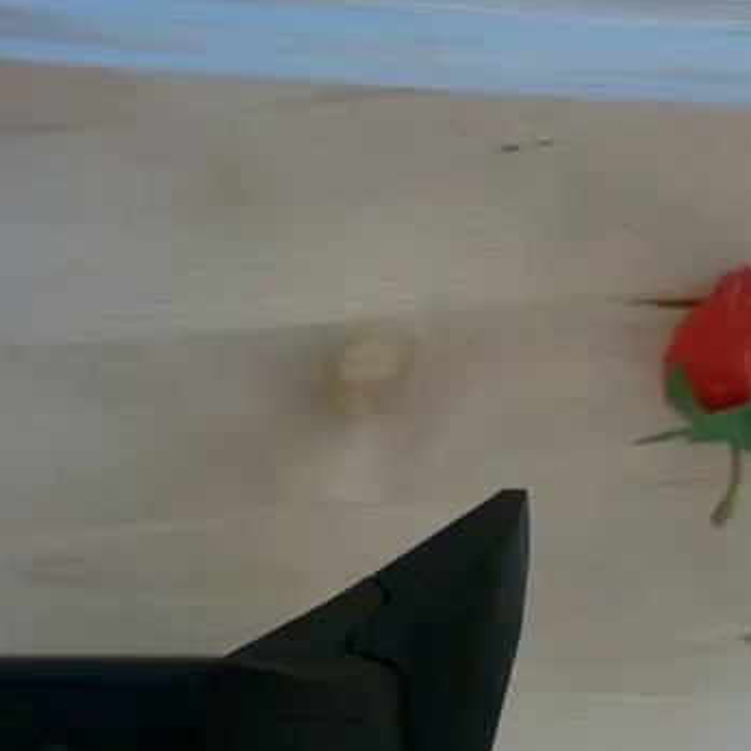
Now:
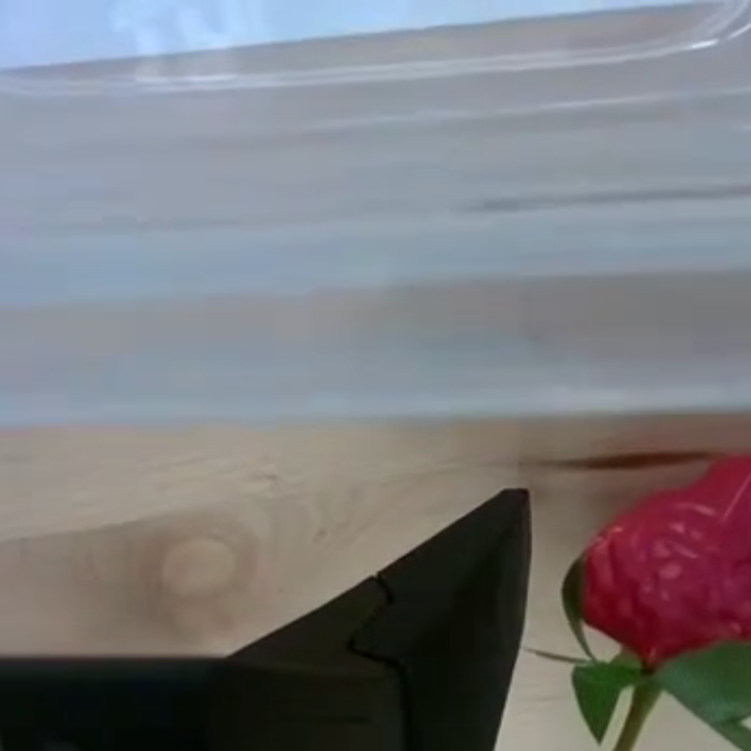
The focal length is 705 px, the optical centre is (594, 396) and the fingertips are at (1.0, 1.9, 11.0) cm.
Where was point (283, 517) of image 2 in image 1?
[440, 328]
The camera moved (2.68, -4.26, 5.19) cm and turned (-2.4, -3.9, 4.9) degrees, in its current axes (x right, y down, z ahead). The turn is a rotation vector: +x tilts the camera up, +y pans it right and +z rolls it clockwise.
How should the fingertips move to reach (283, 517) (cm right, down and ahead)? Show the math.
In image 1: (440, 328)
Lens distortion: small
With the camera's turn undone = (440, 328) rotated by (2.4, 3.9, -4.9) degrees = (483, 310)
Parallax in y = 310 - 517 = -207 px
Pixels from centre = 310 - 396 = -86 px
Depth = (focal length · move down - pixels from centre · move ahead) / parallax = (705 · (-4.26) - (-86) · 5.19) / (-207) = (-3003.3 - (-446.34)) / (-207) = -2556.96 / (-207) = 12.4 cm
Right of the camera = (x - centre x) · depth / focal length = (283 - 594) · 12.4 / 705 = -5.5 cm
Down from the camera = (y - centre y) · depth / focal length = (517 - 396) · 12.4 / 705 = 2.1 cm
From the fingertips = (right, down, depth) - fingertips = (-5.5, 2.1, 12.4) - (1.0, 1.9, 11.0) = (-6.5, 0.2, 1.4) cm
Would the fingertips close on that exact spot? no
